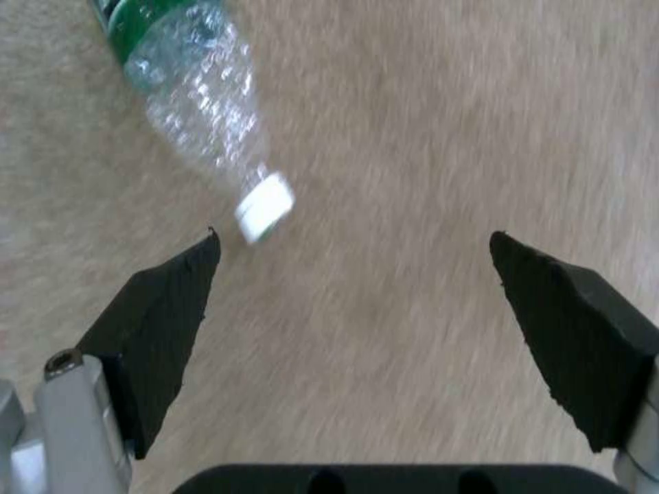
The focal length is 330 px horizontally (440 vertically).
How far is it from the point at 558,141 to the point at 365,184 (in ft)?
0.381

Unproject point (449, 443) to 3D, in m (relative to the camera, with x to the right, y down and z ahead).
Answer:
(0.064, 0.079, 0.176)

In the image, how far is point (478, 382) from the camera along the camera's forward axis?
0.589ft

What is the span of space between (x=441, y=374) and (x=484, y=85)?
0.412 ft

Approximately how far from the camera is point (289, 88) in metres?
0.182

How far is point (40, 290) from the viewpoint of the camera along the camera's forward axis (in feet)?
0.544

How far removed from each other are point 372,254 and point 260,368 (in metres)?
0.074

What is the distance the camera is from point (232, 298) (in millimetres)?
173

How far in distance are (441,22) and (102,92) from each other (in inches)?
7.41

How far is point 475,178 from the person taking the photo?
0.615 ft

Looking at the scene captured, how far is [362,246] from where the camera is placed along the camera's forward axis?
18.0 centimetres

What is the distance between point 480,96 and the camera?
0.627 feet

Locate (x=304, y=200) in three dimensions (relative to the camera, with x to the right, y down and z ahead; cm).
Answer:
(-1.3, -1.8, 17.9)

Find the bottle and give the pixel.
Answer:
(199, 116)

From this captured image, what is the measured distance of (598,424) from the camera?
0.078m
